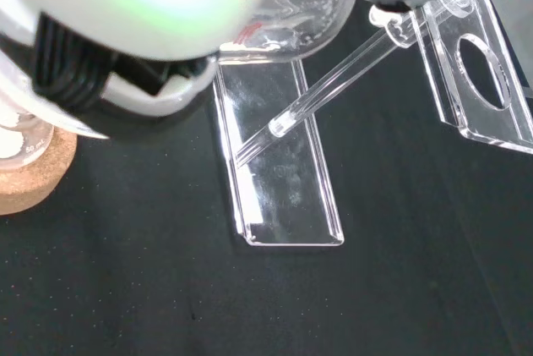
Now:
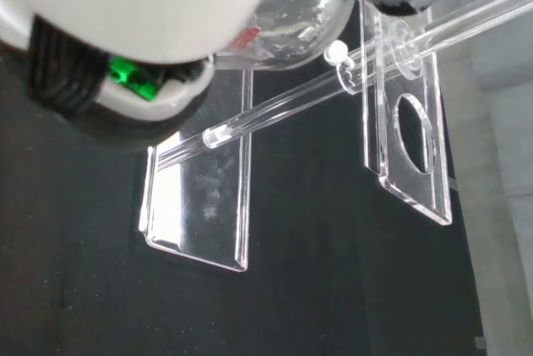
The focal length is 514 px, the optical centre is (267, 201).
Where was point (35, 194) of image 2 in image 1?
[142, 226]
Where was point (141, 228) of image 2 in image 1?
[239, 231]
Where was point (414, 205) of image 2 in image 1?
[500, 144]
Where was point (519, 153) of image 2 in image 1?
out of view
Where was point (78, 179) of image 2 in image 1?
[174, 202]
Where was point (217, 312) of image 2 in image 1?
[328, 288]
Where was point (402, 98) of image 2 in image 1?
[461, 40]
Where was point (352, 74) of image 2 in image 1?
[402, 28]
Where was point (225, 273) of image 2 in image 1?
[324, 251]
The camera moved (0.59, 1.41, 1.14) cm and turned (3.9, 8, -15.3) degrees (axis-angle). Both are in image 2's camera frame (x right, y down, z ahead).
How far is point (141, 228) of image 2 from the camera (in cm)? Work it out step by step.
In image 1: (239, 231)
Lens distortion: small
Without the rotation = (239, 231) rotated by (-3.9, -8, 15.3) degrees = (155, 248)
Parallax in y = 248 - 228 = 20 px
Pixels from centre = 248 - 201 = 47 px
Depth = (focal length · move down - pixels from centre · move ahead) / parallax = (514 · 1.41 - 47 · 1.14) / 20 = (724.74 - 53.58) / 20 = 671.16 / 20 = 33.6 cm
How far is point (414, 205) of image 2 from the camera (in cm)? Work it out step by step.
In image 1: (500, 144)
Lens distortion: small
Without the rotation = (500, 144) rotated by (-3.9, -8, 15.3) degrees = (420, 232)
Parallax in y = 232 - 205 = 27 px
Pixels from centre = 232 - 201 = 31 px
Depth = (focal length · move down - pixels from centre · move ahead) / parallax = (514 · 1.41 - 31 · 1.14) / 27 = (724.74 - 35.34) / 27 = 689.4 / 27 = 25.5 cm
